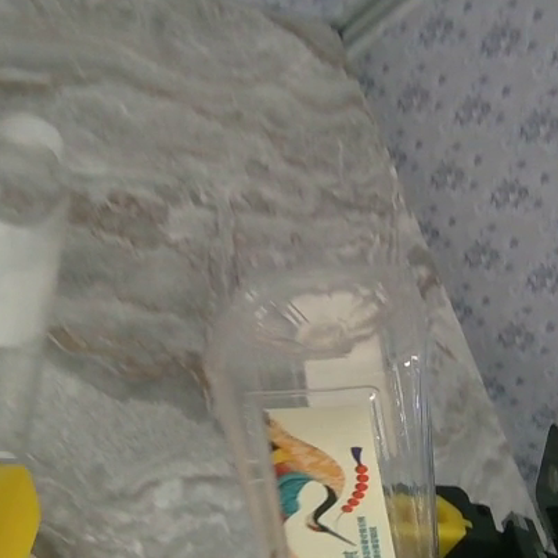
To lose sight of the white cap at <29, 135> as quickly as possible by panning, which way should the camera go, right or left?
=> Right
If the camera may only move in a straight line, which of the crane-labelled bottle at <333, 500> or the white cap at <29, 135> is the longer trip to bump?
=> The white cap
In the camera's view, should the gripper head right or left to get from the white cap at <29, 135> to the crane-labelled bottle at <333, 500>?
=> Right
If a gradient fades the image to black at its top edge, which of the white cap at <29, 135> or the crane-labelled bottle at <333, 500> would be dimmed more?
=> The white cap
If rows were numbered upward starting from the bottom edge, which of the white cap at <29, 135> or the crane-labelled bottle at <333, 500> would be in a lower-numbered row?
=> The crane-labelled bottle
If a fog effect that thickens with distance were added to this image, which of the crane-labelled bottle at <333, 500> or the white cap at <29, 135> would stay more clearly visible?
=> The crane-labelled bottle
